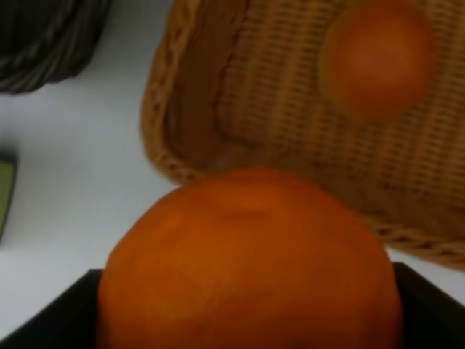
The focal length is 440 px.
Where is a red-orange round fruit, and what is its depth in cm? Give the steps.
Location: (378, 62)
Endpoints: (321, 60), (435, 60)
Span in pixels = 435 − 321 = 114 px
Physical span ≈ 6.2 cm
Depth = focal length × physical span / span in pixels = 440 × 6.2 / 114 = 23.9 cm
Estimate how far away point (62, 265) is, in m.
0.29
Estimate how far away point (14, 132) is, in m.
0.29
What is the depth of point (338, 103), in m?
0.26
